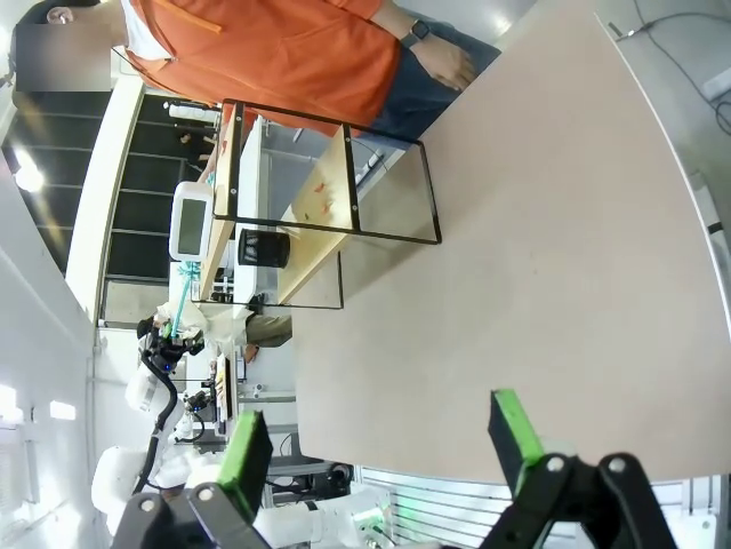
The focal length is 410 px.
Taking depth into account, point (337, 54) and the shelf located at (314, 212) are 12.7 in apart.
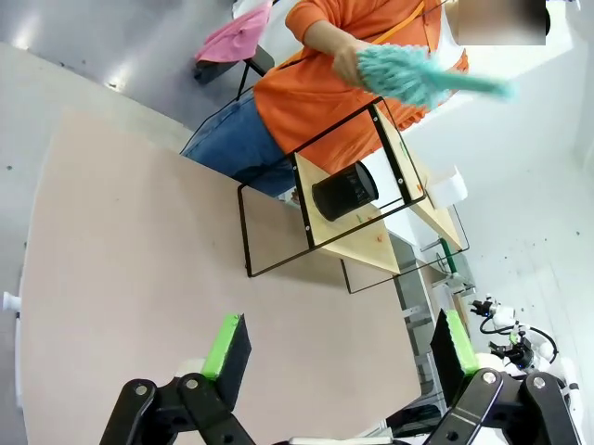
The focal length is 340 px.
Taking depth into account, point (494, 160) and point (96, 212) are 125.2 in apart.
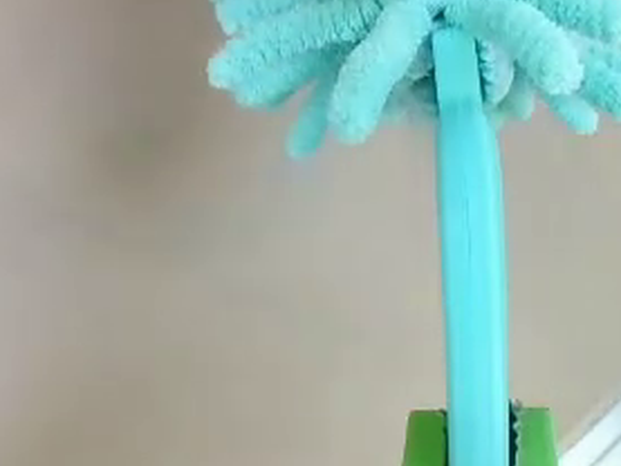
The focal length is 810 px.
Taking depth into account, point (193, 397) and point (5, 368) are 3.5 in apart.
